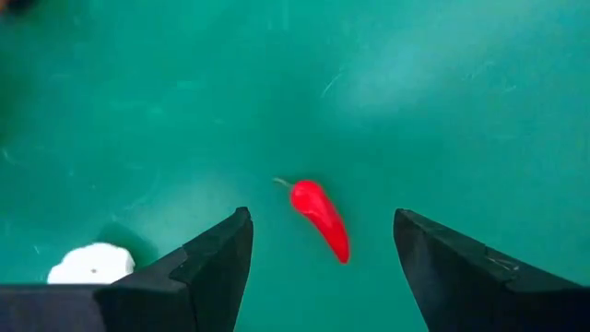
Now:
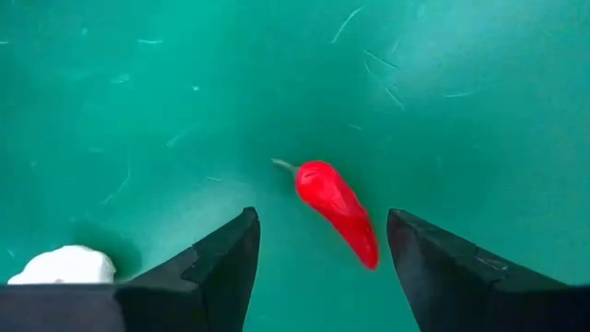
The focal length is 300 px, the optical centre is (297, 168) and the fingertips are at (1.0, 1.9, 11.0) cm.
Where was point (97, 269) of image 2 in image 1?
[123, 262]
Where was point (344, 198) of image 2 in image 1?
[326, 208]
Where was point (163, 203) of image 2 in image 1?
[180, 208]
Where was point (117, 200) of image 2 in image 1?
[141, 205]
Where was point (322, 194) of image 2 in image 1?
[309, 205]
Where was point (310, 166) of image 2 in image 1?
[301, 184]
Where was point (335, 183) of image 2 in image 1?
[319, 197]
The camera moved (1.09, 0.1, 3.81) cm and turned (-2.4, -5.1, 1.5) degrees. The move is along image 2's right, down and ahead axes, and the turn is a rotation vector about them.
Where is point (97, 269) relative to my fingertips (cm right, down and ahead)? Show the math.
Same point in image 1: (123, 262)
Lens distortion: small
Corrected for the turn = (123, 262) rotated by (2.4, 5.1, -1.5) degrees = (161, 248)
Disparity in x = 161 - 97 = 64 px
Pixels from centre = 161 - 297 = -136 px
Depth = (focal length * move right - pixels from centre * move ahead) / disparity = (300 * 1.09 - (-136) * 3.81) / 64 = (327 - (-518.16)) / 64 = 845.16 / 64 = 13.2 cm
Right of the camera = (x - centre x) * depth / focal length = (97 - 297) * 13.2 / 300 = -8.8 cm
Down from the camera = (y - centre y) * depth / focal length = (269 - 168) * 13.2 / 300 = 4.4 cm
From the fingertips = (right, down, depth) - fingertips = (-8.8, 4.4, 13.2) - (1.0, 1.9, 11.0) = (-9.8, 2.5, 2.2) cm
If I closed now, would that point be between the fingertips? no
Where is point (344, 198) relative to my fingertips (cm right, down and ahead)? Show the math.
Same point in image 1: (326, 208)
Lens distortion: small
Corrected for the turn = (326, 208) rotated by (2.4, 5.1, -1.5) degrees = (354, 195)
Disparity in x = 354 - 344 = 10 px
Pixels from centre = 354 - 297 = 57 px
Depth = (focal length * move right - pixels from centre * move ahead) / disparity = (300 * 1.09 - 57 * 3.81) / 10 = (327 - 217.17) / 10 = 109.83 / 10 = 11.0 cm
Right of the camera = (x - centre x) * depth / focal length = (344 - 297) * 11.0 / 300 = 1.7 cm
Down from the camera = (y - centre y) * depth / focal length = (198 - 168) * 11.0 / 300 = 1.1 cm
From the fingertips = (right, down, depth) - fingertips = (1.7, 1.1, 11.0) - (1.0, 1.9, 11.0) = (0.7, -0.8, 0.0) cm
If I closed now, would that point be between the fingertips? yes
